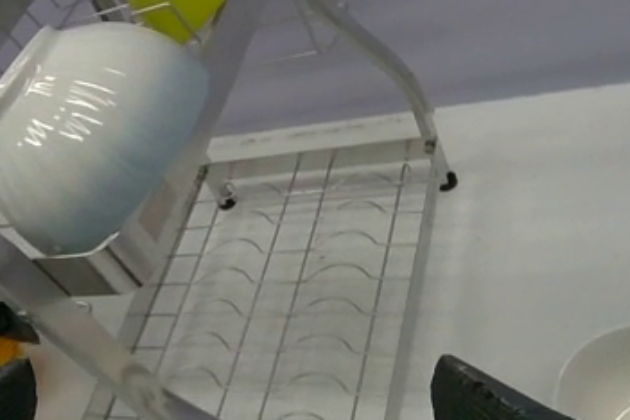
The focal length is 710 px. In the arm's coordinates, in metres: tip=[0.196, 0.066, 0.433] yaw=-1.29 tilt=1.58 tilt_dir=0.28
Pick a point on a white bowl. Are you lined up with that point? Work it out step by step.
White bowl: at (88, 119)
Where the gripper would land if lowered straight down: below the picture
Gap right in the picture ≈ -0.075 m
Gap up in the picture ≈ 0.142 m
Picture right, in the arm's axes = (cos(yaw), sin(yaw)) = (cos(-1.29), sin(-1.29)) = (0.277, -0.961)
Picture up, in the arm's axes = (-sin(yaw), cos(yaw)) = (0.961, 0.277)
Move = gap right × picture right + gap up × picture up = -0.075 × (0.277, -0.961) + 0.142 × (0.961, 0.277) = (0.116, 0.111) m
Goal = tip + move = (0.196, 0.066) + (0.116, 0.111) = (0.312, 0.177) m
Distance to move = √(0.116² + 0.111²) = 0.161 m
Lined up (within 0.02 m)? 0.161 ≥ 0.02, so no
